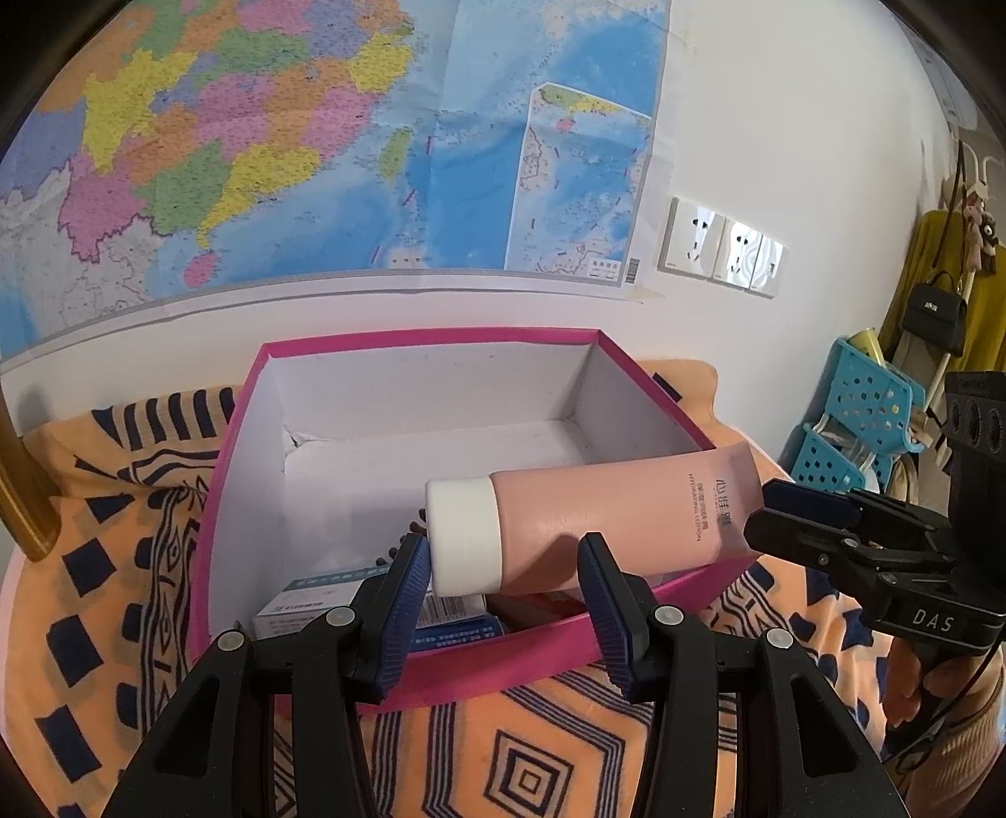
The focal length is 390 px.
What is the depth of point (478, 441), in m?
0.357
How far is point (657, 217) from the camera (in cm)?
33.3
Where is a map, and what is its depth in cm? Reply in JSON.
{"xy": [519, 160], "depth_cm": 26.6}
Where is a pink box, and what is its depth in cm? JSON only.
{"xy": [340, 430], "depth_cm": 32.2}
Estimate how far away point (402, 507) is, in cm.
28.7
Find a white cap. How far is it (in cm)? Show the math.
Location: (463, 515)
Opposite edges: (459, 479), (469, 594)
Apparent size = √((469 − 459)² + (594 − 479)²) = 115 px
Real size ≈ 3.9 cm
Depth = focal length × real size ÷ apparent size = 390 × 3.9 ÷ 115 = 13.2 cm
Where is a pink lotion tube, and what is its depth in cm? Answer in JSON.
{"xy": [504, 532], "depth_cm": 12.2}
